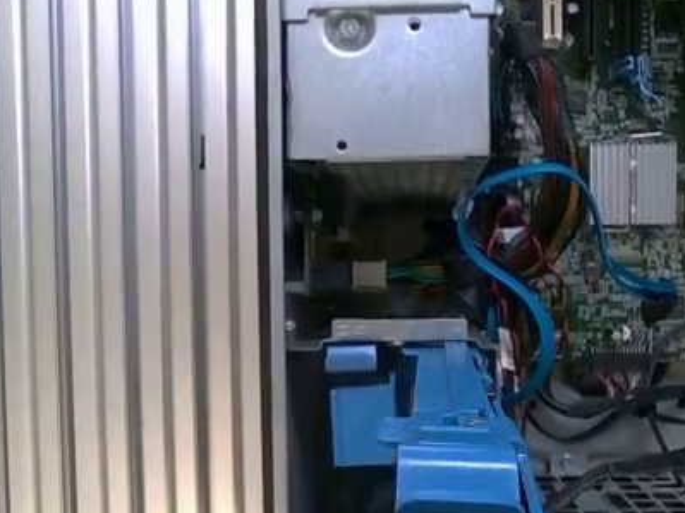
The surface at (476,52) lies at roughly 208 mm from the camera.
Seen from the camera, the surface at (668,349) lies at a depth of 336 mm.
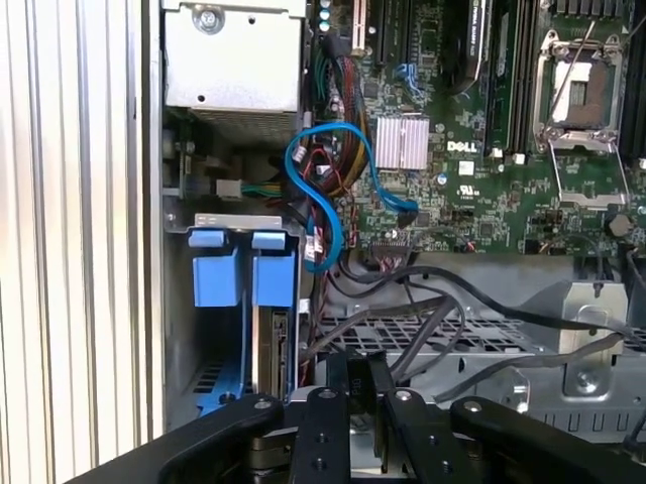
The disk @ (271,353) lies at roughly 216 mm from the camera.
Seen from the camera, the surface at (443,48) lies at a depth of 318 mm.
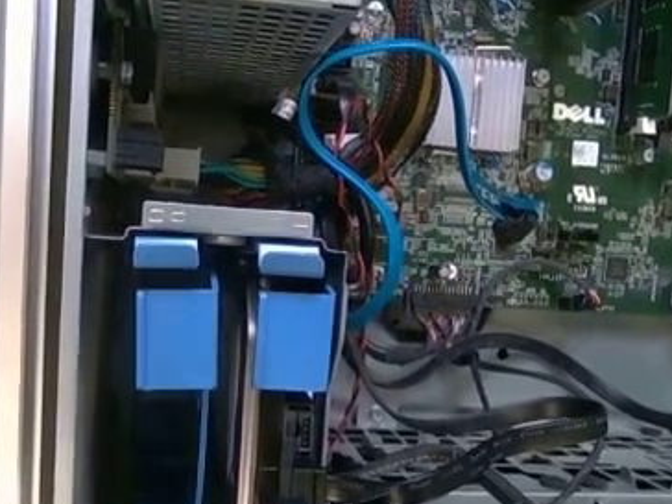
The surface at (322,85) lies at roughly 298 mm from the camera.
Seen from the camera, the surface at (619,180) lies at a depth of 360 mm.
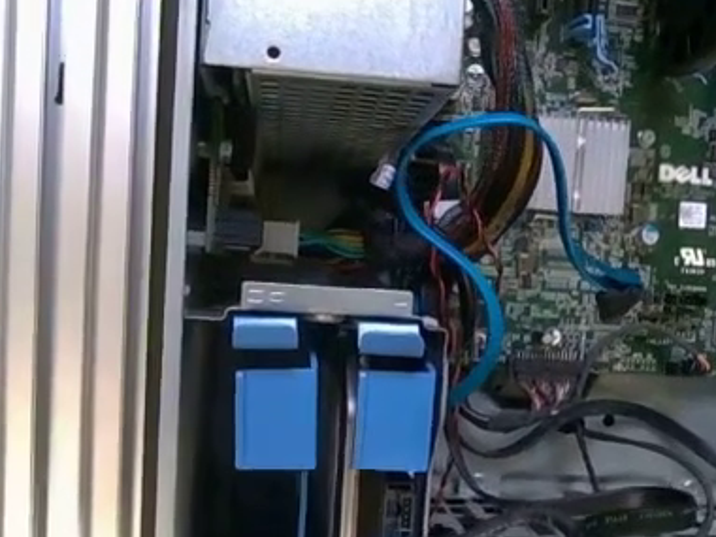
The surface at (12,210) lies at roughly 322 mm from the camera.
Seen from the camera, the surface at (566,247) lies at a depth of 331 mm.
